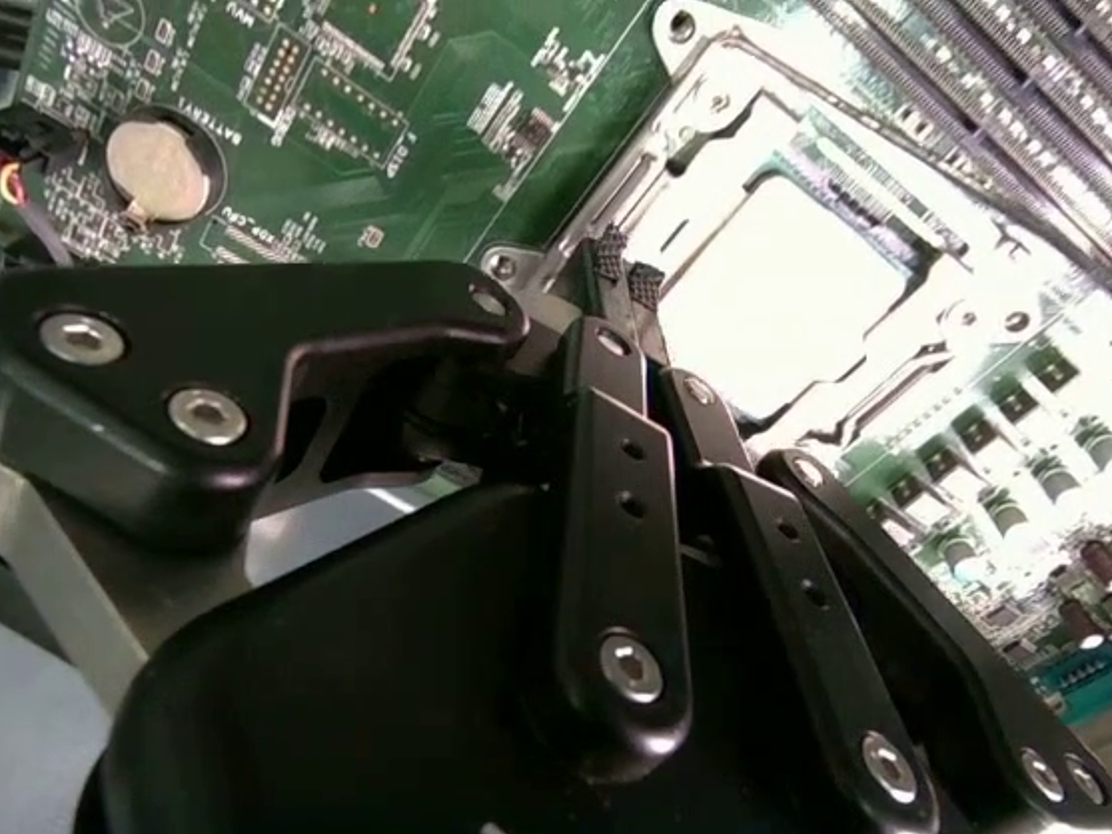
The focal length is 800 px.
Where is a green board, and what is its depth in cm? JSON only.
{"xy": [384, 122], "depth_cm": 15.0}
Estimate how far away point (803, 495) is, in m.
0.122
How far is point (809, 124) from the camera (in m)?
0.144
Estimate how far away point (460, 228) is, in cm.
16.2
